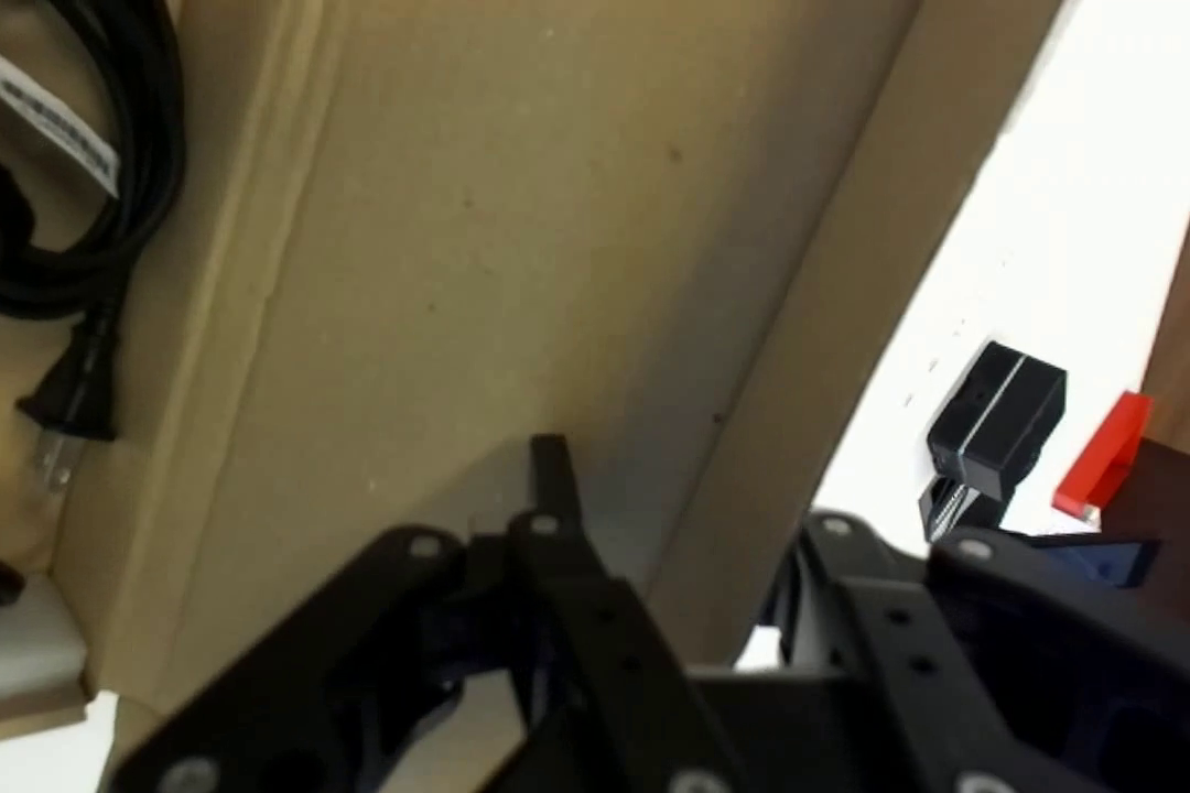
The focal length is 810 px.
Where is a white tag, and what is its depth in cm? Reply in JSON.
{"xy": [12, 84], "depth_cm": 16.4}
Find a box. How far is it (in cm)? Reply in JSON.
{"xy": [560, 216], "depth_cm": 15.5}
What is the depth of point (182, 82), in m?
0.187
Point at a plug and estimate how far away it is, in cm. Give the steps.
Position in the image: (66, 405)
Edges: (43, 377), (114, 430)
Apparent size = √((114 − 43)² + (430 − 377)²) = 89 px
Real size ≈ 2.2 cm
Distance from the camera = focal length × real size ÷ apparent size = 810 × 2.2 ÷ 89 = 20.0 cm
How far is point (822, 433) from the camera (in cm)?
13.1
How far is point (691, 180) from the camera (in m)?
0.149
